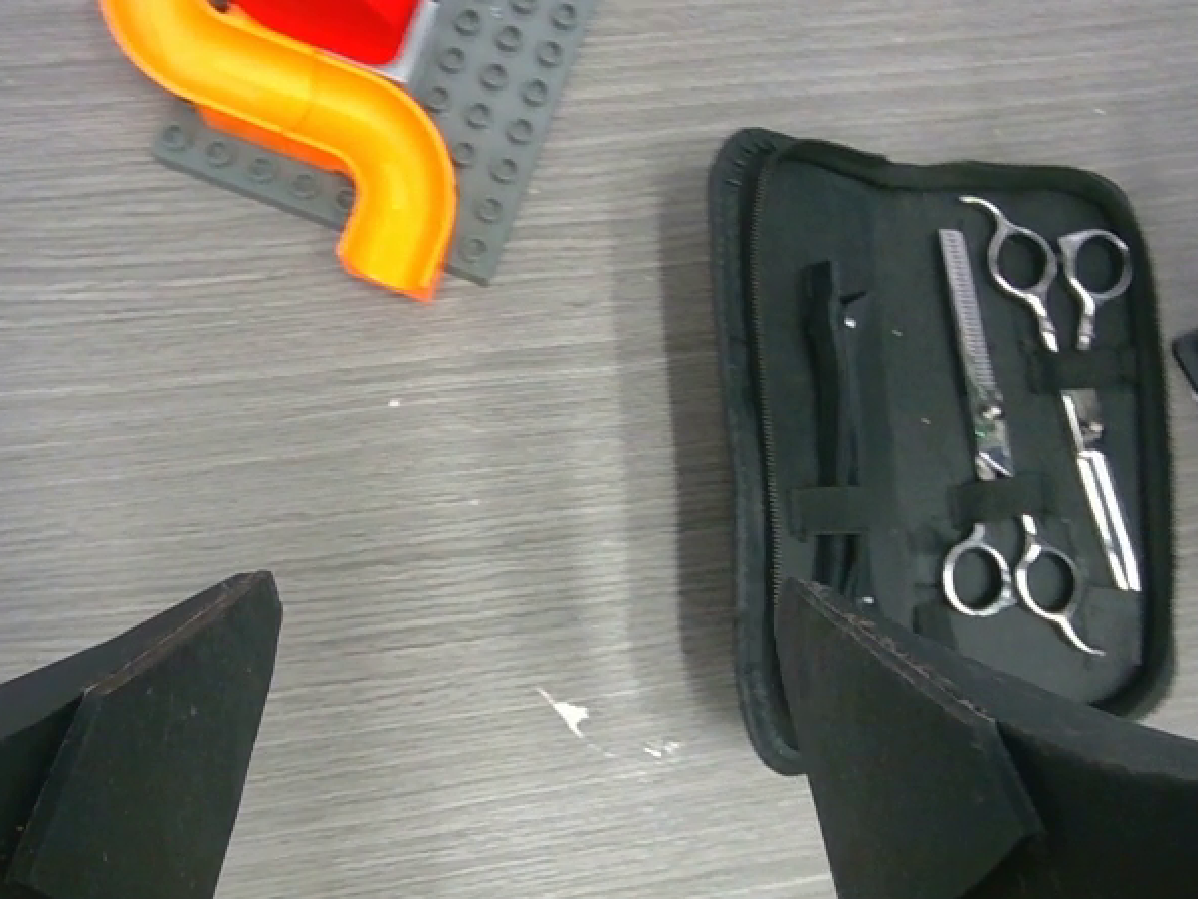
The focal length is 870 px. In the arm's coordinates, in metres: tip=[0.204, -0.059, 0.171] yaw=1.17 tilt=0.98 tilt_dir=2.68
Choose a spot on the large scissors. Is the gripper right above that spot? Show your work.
Large scissors: at (1082, 407)
Spot straight below the gripper: (490, 581)
Offset right in the picture: about 0.221 m
Offset up in the picture: about 0.064 m
Picture right, in the arm's axes = (cos(yaw), sin(yaw)) = (cos(1.17), sin(1.17)) = (0.390, 0.921)
Picture up, in the arm's axes = (-sin(yaw), cos(yaw)) = (-0.921, 0.390)
Move = offset right * picture right + offset up * picture up = 0.221 * (0.390, 0.921) + 0.064 * (-0.921, 0.390) = (0.027, 0.229) m
New position = tip + move = (0.204, -0.059) + (0.027, 0.229) = (0.231, 0.170) m
Length of the move = sqrt(0.027^2 + 0.229^2) = 0.231 m
Lined up (within 0.02 m)? 0.231 >= 0.02, so no
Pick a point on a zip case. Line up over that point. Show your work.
Zip case: at (951, 431)
Spot straight below the gripper: (490, 581)
Offset right in the picture: about 0.172 m
Offset up in the picture: about 0.055 m
Picture right, in the arm's axes = (cos(yaw), sin(yaw)) = (cos(1.17), sin(1.17)) = (0.390, 0.921)
Picture up, in the arm's axes = (-sin(yaw), cos(yaw)) = (-0.921, 0.390)
Move = offset right * picture right + offset up * picture up = 0.172 * (0.390, 0.921) + 0.055 * (-0.921, 0.390) = (0.016, 0.180) m
New position = tip + move = (0.204, -0.059) + (0.016, 0.180) = (0.220, 0.121) m
Length of the move = sqrt(0.016^2 + 0.180^2) = 0.181 m
Already lined up (within 0.02 m)? 0.181 >= 0.02, so no
